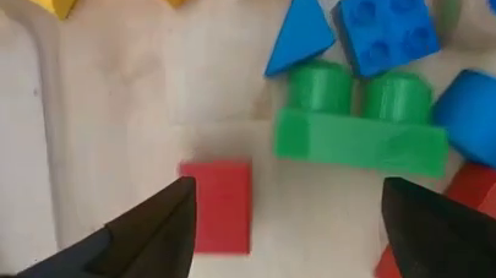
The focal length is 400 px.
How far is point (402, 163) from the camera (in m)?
0.147
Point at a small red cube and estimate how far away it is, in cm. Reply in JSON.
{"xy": [223, 176], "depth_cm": 15.4}
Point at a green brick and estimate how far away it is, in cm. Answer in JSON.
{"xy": [327, 139], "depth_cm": 14.7}
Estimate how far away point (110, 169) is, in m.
0.184
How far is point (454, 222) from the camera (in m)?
0.078
